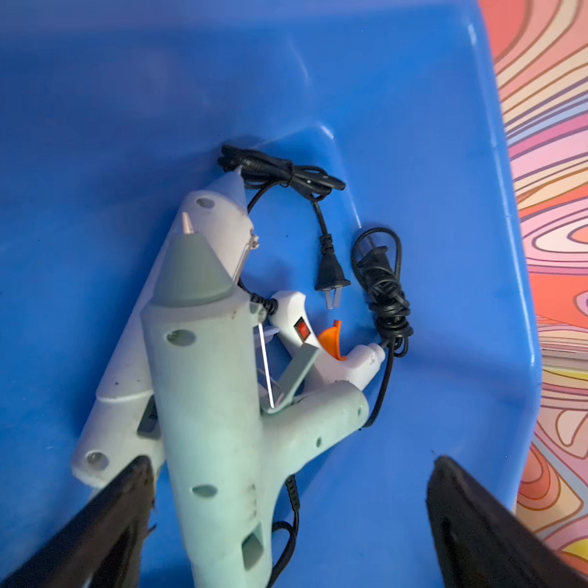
1. The large mint glue gun at (209, 407): left or right of the hand?
Left
2. distance gripper fingertips→the small orange-trigger glue gun at (296, 325)?
0.140 metres
3. how much further forward from the gripper tips to the large mint glue gun at (209, 407)
0.026 metres
4. By how much, and which way, is the large white glue gun at (123, 377) off to the side of the gripper?
Left 0.074 metres
